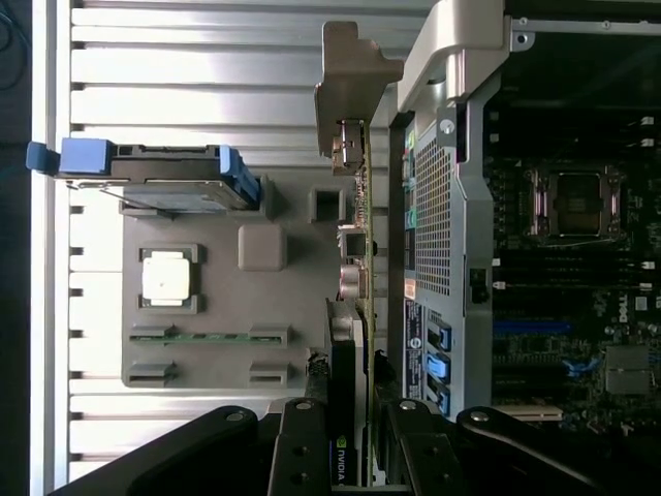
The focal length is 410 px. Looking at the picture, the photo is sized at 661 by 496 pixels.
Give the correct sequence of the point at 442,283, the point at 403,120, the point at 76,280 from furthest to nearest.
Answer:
the point at 76,280 > the point at 403,120 > the point at 442,283

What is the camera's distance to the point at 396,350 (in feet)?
1.268

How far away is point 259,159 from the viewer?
0.396 m

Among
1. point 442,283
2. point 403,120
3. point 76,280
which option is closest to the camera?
point 442,283

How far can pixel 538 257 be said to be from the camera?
1.259 ft

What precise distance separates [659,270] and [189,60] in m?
0.502

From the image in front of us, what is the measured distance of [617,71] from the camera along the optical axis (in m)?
0.305

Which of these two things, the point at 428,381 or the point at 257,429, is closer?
the point at 257,429

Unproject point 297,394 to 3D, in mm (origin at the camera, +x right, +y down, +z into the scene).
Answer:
(-31, 138, 397)

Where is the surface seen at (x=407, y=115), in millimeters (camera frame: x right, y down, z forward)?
(67, -119, 351)

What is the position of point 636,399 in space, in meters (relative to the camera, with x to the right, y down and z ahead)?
(0.296, 0.142, 0.388)

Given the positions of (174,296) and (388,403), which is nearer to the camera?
(388,403)

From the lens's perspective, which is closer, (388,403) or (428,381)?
(388,403)

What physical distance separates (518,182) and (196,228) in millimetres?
310

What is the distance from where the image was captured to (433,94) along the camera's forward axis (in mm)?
341

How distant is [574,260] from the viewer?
0.385 metres

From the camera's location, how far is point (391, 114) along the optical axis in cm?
37.5

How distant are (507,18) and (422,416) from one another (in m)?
0.236

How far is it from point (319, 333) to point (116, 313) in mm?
198

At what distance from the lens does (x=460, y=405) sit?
0.236 m

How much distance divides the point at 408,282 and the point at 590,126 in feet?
0.761

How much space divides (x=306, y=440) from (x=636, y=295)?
1.400 ft

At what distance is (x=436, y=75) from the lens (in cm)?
26.6
